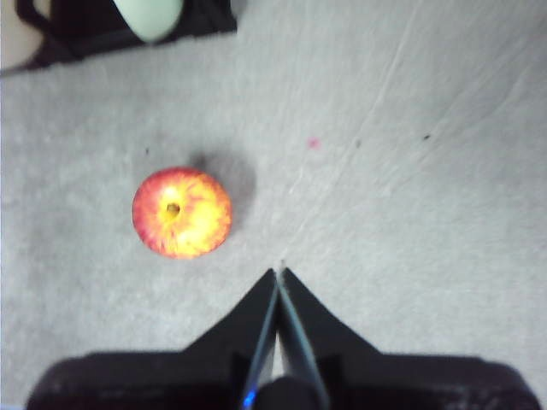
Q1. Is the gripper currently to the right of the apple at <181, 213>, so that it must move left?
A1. Yes

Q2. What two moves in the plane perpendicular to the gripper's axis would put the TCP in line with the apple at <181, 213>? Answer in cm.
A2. left: 7.4, then down: 4.0

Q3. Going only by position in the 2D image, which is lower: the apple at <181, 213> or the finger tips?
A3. The finger tips

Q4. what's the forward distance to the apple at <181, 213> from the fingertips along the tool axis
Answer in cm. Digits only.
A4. 15.5

